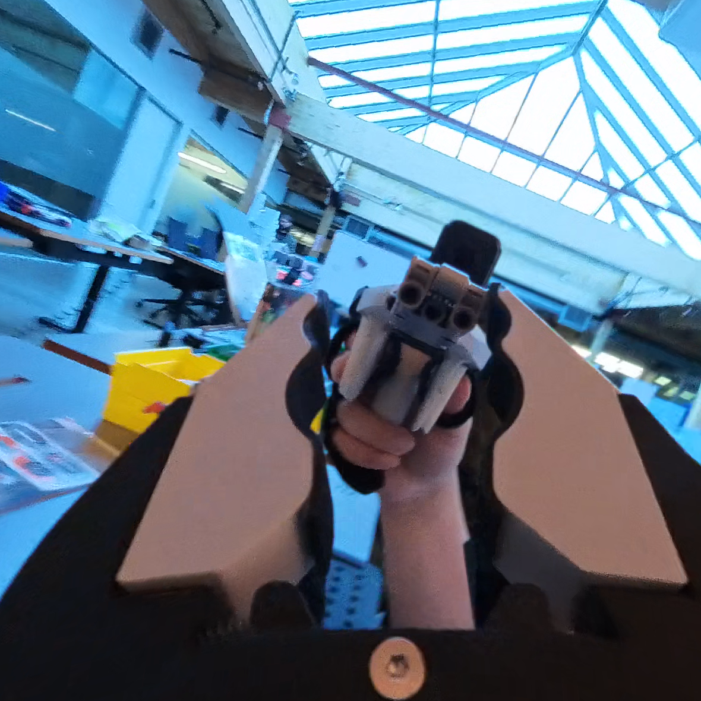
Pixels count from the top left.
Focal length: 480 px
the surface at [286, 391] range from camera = 9.7 centimeters
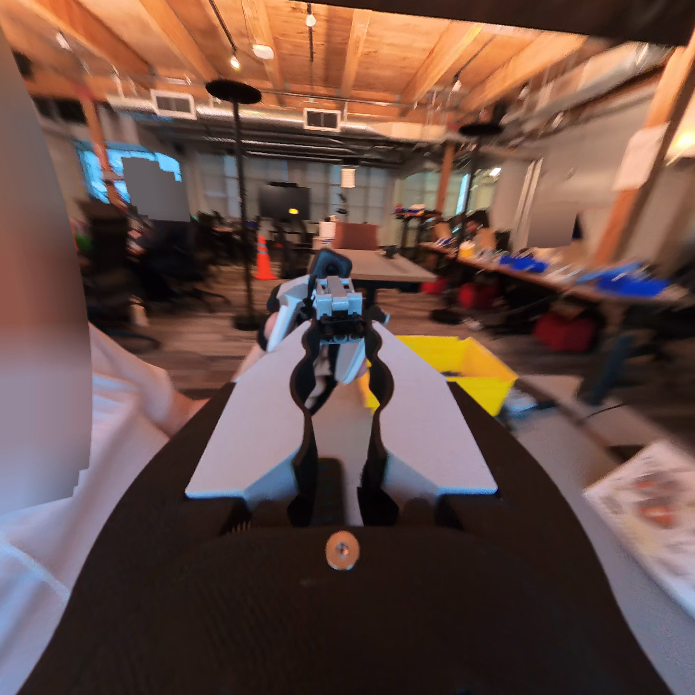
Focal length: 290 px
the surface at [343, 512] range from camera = 38.1 centimeters
